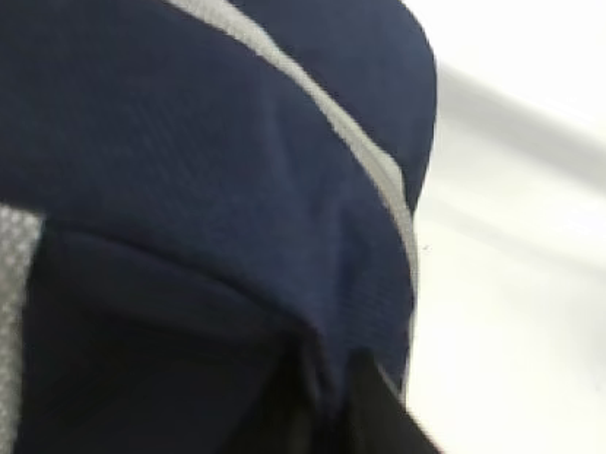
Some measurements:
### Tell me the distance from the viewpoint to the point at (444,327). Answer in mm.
around 410 mm

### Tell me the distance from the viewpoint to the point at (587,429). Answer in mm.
around 401 mm

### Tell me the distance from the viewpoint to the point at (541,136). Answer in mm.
around 535 mm

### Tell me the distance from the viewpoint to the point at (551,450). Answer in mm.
around 386 mm

